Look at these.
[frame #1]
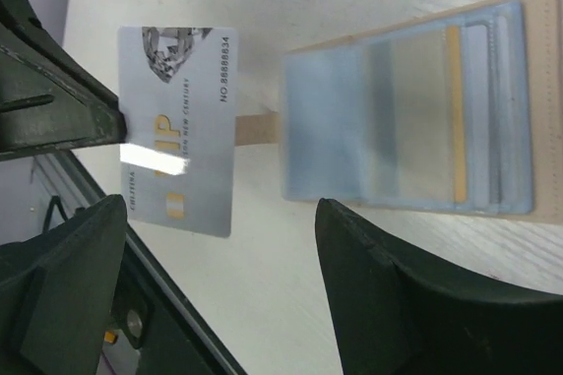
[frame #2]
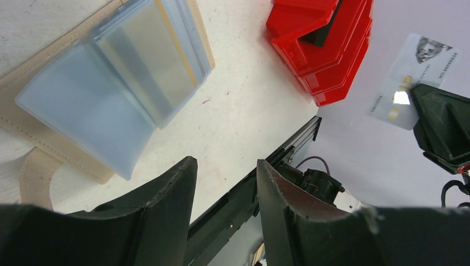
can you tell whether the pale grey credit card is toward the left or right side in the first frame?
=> left
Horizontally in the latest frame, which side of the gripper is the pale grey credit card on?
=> right
